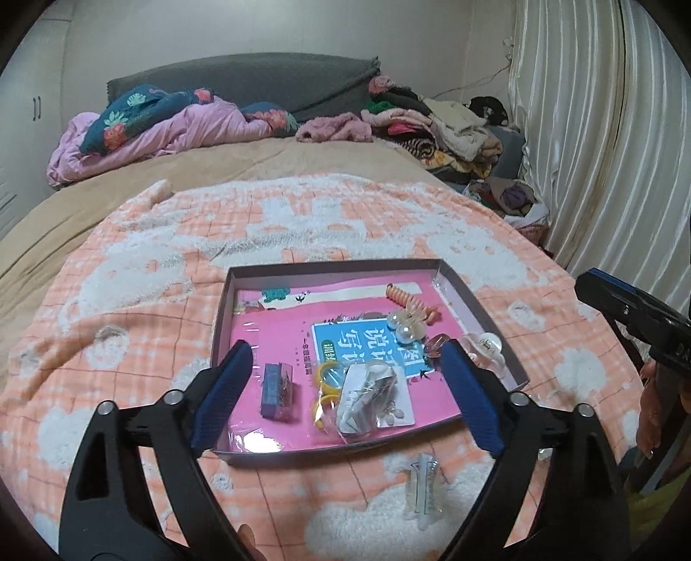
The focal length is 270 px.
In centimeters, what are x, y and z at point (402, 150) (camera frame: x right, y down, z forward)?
(34.7, -74.1, 144.7)

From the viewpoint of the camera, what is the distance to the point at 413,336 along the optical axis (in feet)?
0.92

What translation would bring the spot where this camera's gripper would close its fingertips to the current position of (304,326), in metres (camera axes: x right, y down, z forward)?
(-0.045, 0.024, 0.164)

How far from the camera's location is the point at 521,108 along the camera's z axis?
4.179 feet

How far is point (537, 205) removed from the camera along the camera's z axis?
124.7cm

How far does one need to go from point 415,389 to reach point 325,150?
3.516ft

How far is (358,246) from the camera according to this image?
1.494 feet

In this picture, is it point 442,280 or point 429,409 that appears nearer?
point 429,409

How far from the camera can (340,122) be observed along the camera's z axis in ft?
4.41

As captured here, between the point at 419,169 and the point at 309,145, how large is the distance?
1.772ft

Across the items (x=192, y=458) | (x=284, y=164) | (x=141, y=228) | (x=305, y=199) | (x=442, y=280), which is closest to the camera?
(x=192, y=458)

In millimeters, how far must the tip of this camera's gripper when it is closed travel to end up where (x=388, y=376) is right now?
101

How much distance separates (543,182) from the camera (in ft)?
4.47

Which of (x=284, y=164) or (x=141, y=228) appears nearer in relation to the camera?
(x=141, y=228)

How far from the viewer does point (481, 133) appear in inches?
57.59

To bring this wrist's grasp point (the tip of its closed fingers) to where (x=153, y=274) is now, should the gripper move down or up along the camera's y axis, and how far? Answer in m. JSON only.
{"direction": "up", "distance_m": 0.035}

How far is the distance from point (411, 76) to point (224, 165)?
1.81 meters

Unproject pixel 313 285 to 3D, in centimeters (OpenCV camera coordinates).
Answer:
(-4.1, 1.4, 35.2)

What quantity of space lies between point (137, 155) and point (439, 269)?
1420 millimetres

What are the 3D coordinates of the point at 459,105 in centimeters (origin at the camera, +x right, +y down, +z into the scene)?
(85.7, -126.2, 156.4)

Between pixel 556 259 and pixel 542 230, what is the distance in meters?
0.21

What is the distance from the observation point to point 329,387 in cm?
22.3

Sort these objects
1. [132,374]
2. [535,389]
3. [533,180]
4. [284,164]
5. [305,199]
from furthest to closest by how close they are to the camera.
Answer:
1. [533,180]
2. [284,164]
3. [305,199]
4. [535,389]
5. [132,374]

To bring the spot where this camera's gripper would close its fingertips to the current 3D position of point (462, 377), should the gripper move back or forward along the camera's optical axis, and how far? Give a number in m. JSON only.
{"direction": "back", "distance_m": 0.048}

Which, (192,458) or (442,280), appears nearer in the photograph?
(192,458)

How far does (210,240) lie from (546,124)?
1992 mm

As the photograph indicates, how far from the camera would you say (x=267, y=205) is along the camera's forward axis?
1.817 feet
